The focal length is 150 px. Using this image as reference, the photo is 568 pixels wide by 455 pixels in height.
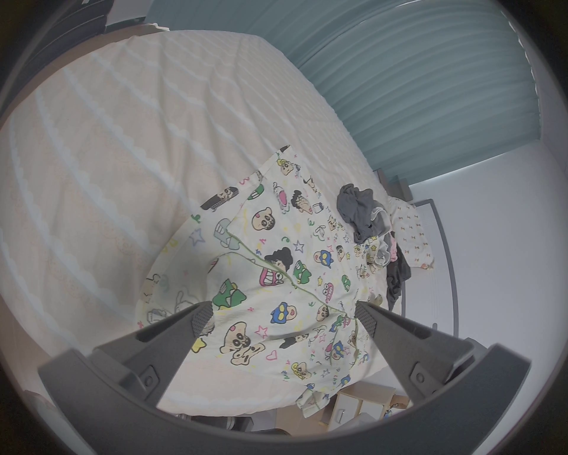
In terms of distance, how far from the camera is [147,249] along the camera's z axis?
136 millimetres

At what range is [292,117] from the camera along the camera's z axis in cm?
43.8

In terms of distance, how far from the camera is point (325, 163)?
19.79 inches

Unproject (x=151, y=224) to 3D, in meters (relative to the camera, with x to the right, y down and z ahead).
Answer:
(-0.153, -0.003, 0.144)

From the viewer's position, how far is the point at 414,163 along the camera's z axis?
128.9 centimetres

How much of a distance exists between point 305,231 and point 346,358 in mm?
348

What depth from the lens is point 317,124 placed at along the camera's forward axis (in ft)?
1.87

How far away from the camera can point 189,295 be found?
15.3 cm

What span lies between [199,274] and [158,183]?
0.415ft

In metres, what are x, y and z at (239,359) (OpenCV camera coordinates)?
(-0.060, 0.181, 0.165)

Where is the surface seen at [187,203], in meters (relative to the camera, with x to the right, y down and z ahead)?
(-0.125, -0.031, 0.178)

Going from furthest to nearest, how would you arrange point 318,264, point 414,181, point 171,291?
point 414,181 > point 318,264 > point 171,291

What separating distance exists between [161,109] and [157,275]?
0.25m

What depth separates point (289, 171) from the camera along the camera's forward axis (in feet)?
1.12

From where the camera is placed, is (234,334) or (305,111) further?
(305,111)

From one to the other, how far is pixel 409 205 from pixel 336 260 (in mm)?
1381

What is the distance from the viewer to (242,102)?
0.29 m

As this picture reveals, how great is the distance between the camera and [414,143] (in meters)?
1.06

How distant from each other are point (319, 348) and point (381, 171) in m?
1.85

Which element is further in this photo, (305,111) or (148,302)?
(305,111)

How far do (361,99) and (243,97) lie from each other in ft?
3.90

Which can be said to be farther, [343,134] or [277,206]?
[343,134]

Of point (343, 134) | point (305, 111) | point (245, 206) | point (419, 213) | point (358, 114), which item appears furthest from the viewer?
point (419, 213)
